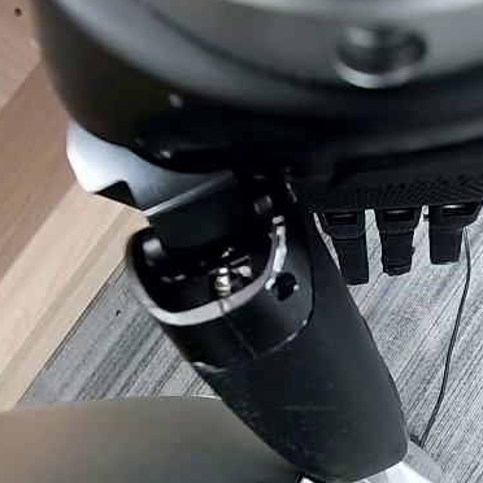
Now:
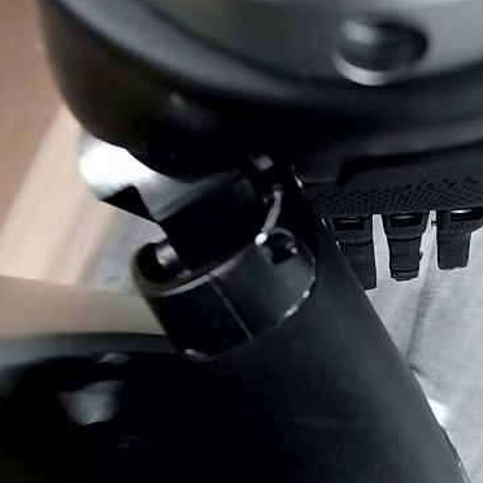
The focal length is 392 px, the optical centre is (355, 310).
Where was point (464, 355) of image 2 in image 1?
[469, 427]
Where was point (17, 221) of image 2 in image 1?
[40, 243]
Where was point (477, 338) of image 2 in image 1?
out of view
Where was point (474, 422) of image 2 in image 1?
out of view
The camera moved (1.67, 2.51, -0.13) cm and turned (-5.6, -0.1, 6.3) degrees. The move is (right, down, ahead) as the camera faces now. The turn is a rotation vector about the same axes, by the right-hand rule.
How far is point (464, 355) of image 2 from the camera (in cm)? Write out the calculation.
Match in image 1: (469, 427)
Lens distortion: small
With the camera's turn undone = (469, 427) rotated by (5.6, 0.1, -6.3) degrees = (477, 374)
Disparity in y = 374 − 355 = 19 px
Pixels from centre = 374 − 310 = 64 px
Depth = (focal length × move down − pixels from centre × move ahead) / disparity = (392 × 2.51 − 64 × (-0.13)) / 19 = (983.92 − (-8.32)) / 19 = 992.24 / 19 = 52.2 cm
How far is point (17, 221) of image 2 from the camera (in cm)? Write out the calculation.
Match in image 1: (40, 243)
Lens distortion: small
With the camera's turn undone = (40, 243) rotated by (5.6, 0.1, -6.3) degrees = (28, 239)
Disparity in y = 239 − 221 = 18 px
Pixels from centre = 239 − 310 = -71 px
Depth = (focal length × move down − pixels from centre × move ahead) / disparity = (392 × 2.51 − (-71) × (-0.13)) / 18 = (983.92 − 9.23) / 18 = 974.69 / 18 = 54.1 cm
